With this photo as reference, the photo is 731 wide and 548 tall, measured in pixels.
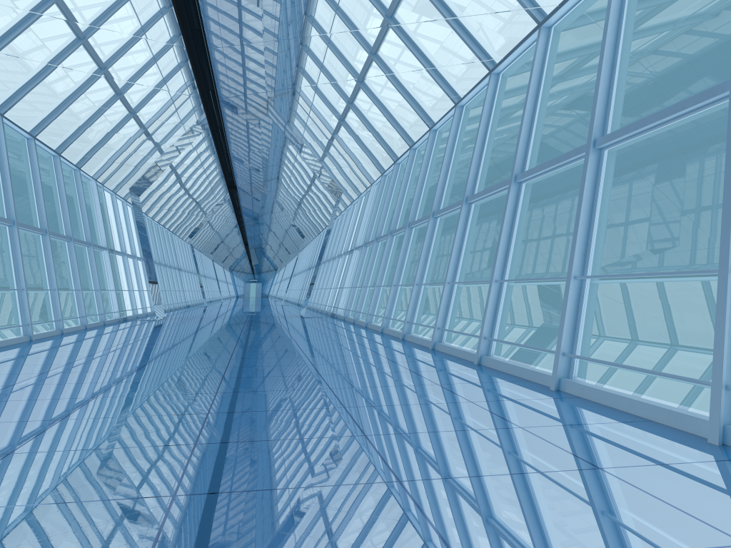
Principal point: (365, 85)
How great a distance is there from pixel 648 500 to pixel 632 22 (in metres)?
46.6

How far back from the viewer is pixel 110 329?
15019 mm

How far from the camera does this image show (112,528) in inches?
90.1

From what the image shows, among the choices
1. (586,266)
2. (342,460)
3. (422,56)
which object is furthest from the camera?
(422,56)

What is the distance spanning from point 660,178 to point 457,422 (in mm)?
40299

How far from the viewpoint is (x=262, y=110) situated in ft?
33.0

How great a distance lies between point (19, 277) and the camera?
1194 cm

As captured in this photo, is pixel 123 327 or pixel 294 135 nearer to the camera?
pixel 294 135

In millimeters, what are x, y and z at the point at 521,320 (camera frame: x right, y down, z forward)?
(7183, 10793, 27832)

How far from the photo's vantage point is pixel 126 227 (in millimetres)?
20489

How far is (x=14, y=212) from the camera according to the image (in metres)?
12.3

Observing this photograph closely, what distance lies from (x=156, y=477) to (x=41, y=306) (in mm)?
27936

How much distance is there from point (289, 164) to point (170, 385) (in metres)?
9.24

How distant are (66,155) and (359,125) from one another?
29.5 ft

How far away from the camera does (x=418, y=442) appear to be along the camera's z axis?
3.53 meters

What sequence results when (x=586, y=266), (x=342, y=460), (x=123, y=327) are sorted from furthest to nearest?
1. (x=123, y=327)
2. (x=586, y=266)
3. (x=342, y=460)

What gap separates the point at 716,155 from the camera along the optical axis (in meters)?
42.1

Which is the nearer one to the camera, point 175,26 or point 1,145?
point 175,26

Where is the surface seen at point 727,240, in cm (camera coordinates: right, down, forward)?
(228, 98, 380)

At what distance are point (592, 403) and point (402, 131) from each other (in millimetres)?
9491

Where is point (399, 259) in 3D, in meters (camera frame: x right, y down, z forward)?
(0.74, 3.81, 13.25)

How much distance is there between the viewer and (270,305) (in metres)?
37.9

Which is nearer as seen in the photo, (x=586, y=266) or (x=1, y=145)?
(x=586, y=266)
